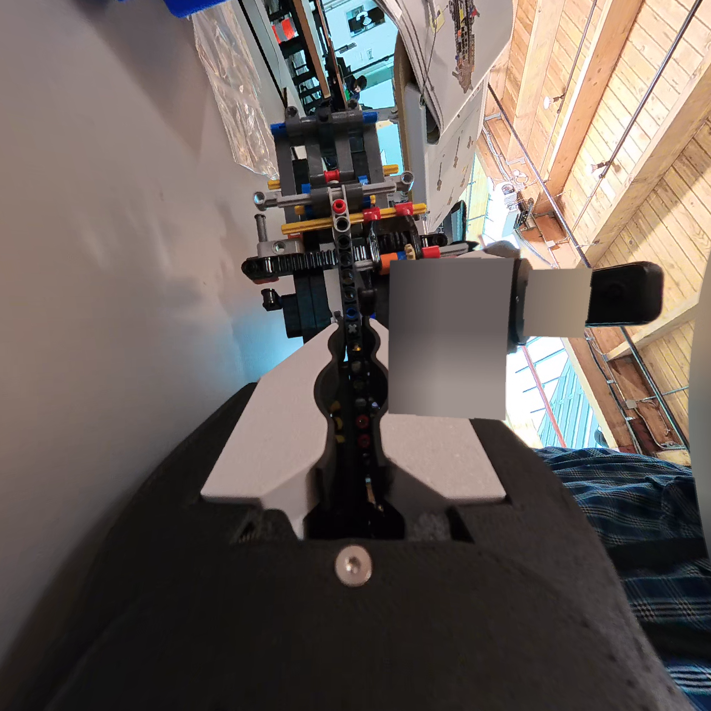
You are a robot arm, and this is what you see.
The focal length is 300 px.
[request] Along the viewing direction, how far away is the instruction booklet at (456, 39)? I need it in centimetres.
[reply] 37.8 centimeters
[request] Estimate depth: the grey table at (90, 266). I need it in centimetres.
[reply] 9.5 centimeters
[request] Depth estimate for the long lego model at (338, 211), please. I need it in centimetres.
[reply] 14.4 centimeters
